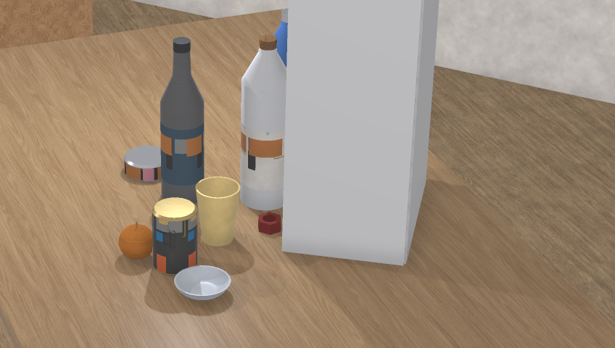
I need to know if the bowl @ x=202, y=282 is closer than 6.4 meters to the camera. True or false?
true

Please verify whether the lens is less than 4 meters from the can @ x=143, y=163. True or false?
true

I'd like the distance from the camera to the cup @ x=217, y=209. Measure in m.
2.7 meters

